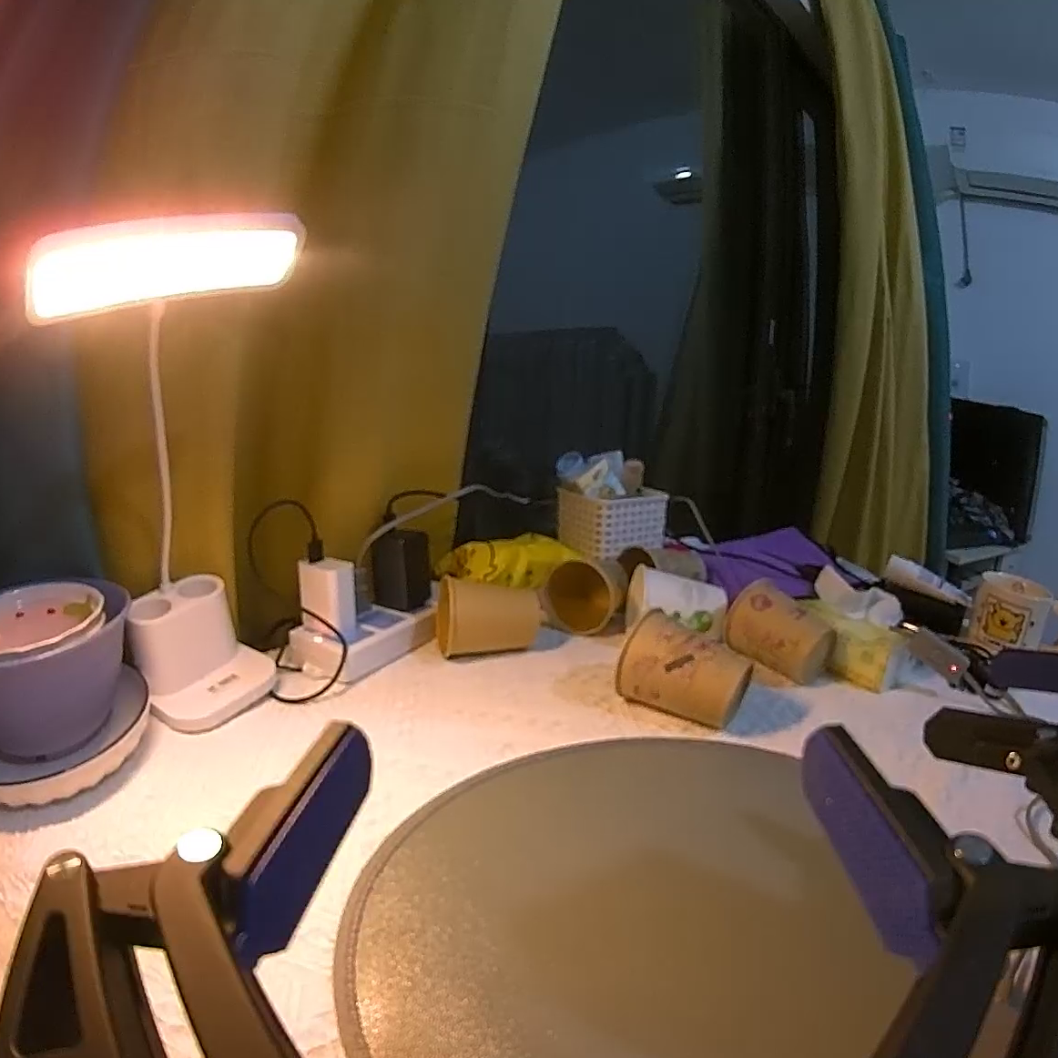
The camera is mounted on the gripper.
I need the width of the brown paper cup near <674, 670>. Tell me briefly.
I'd say 5.8 centimeters.
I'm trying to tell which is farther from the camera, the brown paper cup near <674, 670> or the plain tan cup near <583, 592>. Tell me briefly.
The plain tan cup is farther.
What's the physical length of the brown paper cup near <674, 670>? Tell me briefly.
I'd say 9.0 centimeters.
